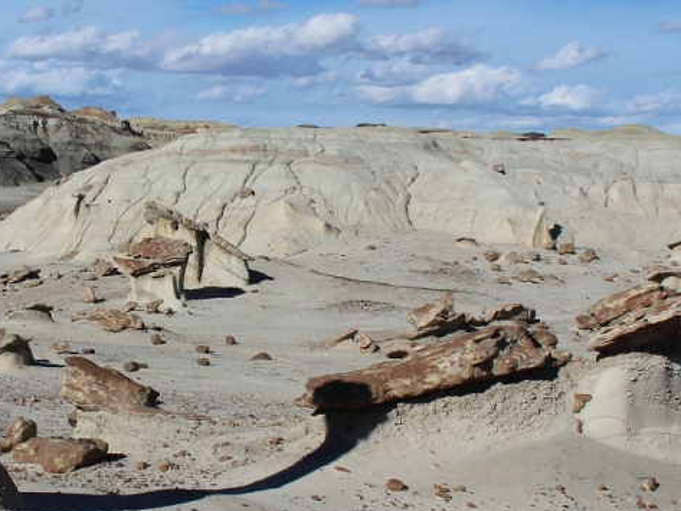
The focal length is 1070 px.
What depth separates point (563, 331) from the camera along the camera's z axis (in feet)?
52.5

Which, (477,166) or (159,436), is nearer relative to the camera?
(159,436)

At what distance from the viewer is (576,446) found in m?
7.00

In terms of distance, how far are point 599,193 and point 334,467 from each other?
23.9 m

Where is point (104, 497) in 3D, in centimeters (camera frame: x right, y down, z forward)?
(-137, 141, 608)

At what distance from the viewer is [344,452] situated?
6990 mm

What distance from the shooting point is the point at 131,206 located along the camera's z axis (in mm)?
24460

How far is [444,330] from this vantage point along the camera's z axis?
1361cm

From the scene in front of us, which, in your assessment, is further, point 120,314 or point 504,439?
point 120,314

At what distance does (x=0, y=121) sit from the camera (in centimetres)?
6147

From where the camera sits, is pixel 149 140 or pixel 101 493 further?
pixel 149 140

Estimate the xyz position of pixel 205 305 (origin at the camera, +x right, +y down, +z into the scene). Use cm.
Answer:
(-213, 79, 1665)

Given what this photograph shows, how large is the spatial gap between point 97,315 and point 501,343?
8.92 meters

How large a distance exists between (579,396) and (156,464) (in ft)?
9.36

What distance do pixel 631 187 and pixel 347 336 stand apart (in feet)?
57.6

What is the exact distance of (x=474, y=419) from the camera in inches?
275

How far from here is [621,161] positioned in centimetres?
3258

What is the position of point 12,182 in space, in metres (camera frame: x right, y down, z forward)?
(-17.85, -4.01, 56.28)

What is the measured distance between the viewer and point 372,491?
21.1 ft

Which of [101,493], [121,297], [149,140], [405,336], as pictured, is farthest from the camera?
[149,140]

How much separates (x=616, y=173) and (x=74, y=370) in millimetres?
24752

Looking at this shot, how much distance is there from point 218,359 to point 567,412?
639cm

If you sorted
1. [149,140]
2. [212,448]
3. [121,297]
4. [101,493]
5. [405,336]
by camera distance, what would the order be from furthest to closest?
1. [149,140]
2. [121,297]
3. [405,336]
4. [212,448]
5. [101,493]
